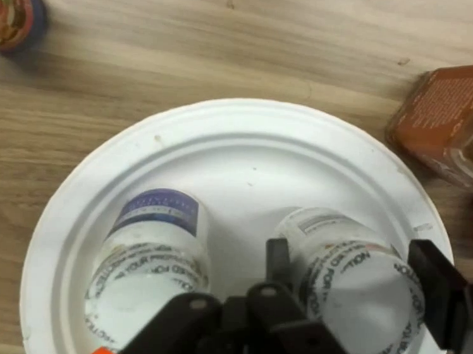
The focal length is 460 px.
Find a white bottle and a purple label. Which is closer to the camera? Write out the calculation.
White bottle: at (358, 288), depth ≈ 14.6 cm
Purple label: at (164, 206), depth ≈ 20.1 cm
Comparison: 14.6 < 20.1
Closer: white bottle
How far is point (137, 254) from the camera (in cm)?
15.7
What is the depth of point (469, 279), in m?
0.26
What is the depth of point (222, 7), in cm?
21.6
